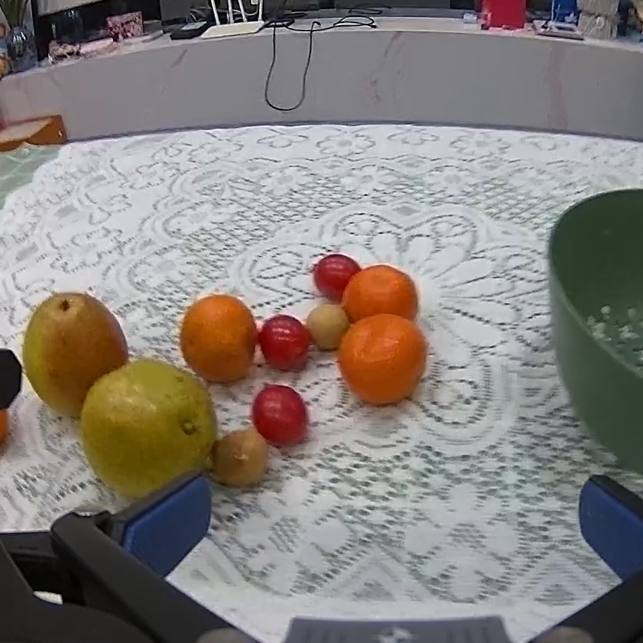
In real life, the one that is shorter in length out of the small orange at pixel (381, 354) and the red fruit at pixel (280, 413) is the red fruit.
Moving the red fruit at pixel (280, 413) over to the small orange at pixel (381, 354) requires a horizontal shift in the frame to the right.
